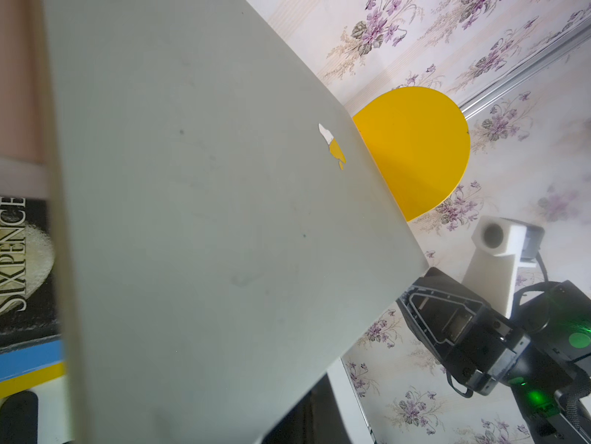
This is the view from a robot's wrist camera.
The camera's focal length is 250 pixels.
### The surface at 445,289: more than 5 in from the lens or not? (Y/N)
Y

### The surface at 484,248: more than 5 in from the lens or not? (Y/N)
Y

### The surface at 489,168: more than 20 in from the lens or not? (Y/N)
Y

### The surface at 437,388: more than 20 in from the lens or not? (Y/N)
Y

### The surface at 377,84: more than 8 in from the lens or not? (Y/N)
Y

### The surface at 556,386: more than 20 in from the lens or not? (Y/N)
N

